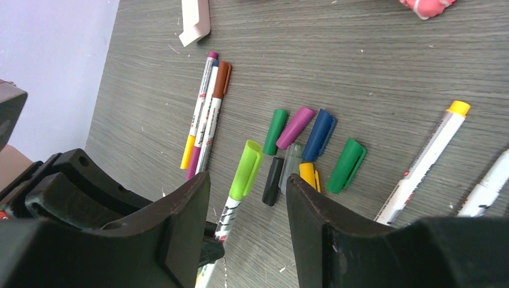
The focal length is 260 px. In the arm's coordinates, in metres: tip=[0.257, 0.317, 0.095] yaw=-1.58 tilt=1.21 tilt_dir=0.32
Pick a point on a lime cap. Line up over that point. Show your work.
Lime cap: at (245, 170)
Where the gripper would land: (311, 185)
Gap right in the image ≈ -0.012 m
Gap up in the image ≈ 0.006 m
Image right, in the arm's axes = (cos(yaw), sin(yaw)) = (cos(-1.58), sin(-1.58)) = (-0.009, -1.000)
Image up, in the arm's axes = (-sin(yaw), cos(yaw)) = (1.000, -0.009)
Move = gap right × image right + gap up × image up = -0.012 × (-0.009, -1.000) + 0.006 × (1.000, -0.009) = (0.006, 0.012) m
New position = tip + move = (0.257, 0.317) + (0.006, 0.012) = (0.263, 0.329) m
Length of the move = √(0.006² + 0.012²) = 0.013 m
Lined up before the move (within 0.02 m)? 0.013 < 0.02, so yes
